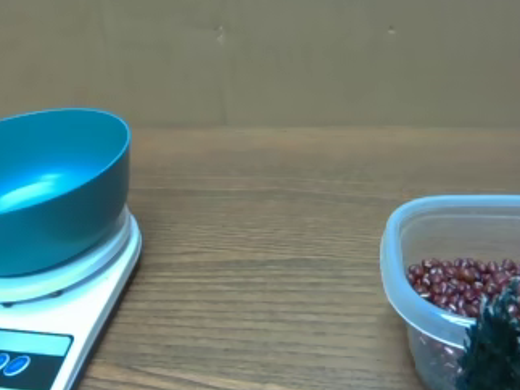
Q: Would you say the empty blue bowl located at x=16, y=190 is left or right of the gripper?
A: left
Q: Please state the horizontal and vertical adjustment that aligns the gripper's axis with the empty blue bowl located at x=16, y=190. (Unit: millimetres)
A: left 176 mm, down 155 mm
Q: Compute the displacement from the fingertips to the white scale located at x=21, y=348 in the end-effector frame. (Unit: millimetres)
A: left 122 mm, down 178 mm, forward 165 mm
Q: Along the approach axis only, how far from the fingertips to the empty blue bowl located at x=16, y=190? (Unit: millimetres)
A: about 319 mm
